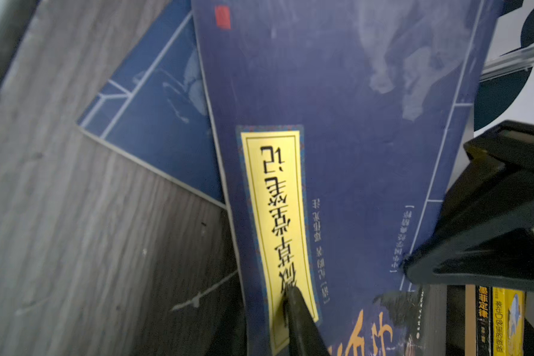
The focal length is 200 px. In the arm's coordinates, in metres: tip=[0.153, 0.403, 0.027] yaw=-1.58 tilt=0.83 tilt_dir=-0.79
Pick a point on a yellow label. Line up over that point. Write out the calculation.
Yellow label: pixel (272, 156)
Going straight down, the gripper lands at: (272, 296)
Gap right in the picture ≈ -0.015 m
Gap up in the picture ≈ 0.058 m
Picture right, in the arm's axes = (cos(yaw), sin(yaw)) = (cos(-1.58), sin(-1.58)) = (-0.009, -1.000)
Picture up, in the arm's axes = (-sin(yaw), cos(yaw)) = (1.000, -0.009)
Move = gap right · picture right + gap up · picture up = -0.015 · (-0.009, -1.000) + 0.058 · (1.000, -0.009) = (0.058, 0.014) m
Target = tip + move = (0.153, 0.403) + (0.058, 0.014) = (0.211, 0.417) m
Length of the move = √(0.058² + 0.014²) = 0.060 m
Lined up to begin with (within 0.02 m)? 0.060 ≥ 0.02, so no
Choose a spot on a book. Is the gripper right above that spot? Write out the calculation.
Book: pixel (342, 85)
Going straight down, the gripper lands at: (272, 296)
Gap right in the picture ≈ 0.014 m
Gap up in the picture ≈ 0.088 m
Picture right, in the arm's axes = (cos(yaw), sin(yaw)) = (cos(-1.58), sin(-1.58)) = (-0.009, -1.000)
Picture up, in the arm's axes = (-sin(yaw), cos(yaw)) = (1.000, -0.009)
Move = gap right · picture right + gap up · picture up = 0.014 · (-0.009, -1.000) + 0.088 · (1.000, -0.009) = (0.088, -0.015) m
Target = tip + move = (0.153, 0.403) + (0.088, -0.015) = (0.241, 0.388) m
Length of the move = √(0.088² + (-0.015)²) = 0.089 m
Lined up (within 0.02 m)? 0.089 ≥ 0.02, so no
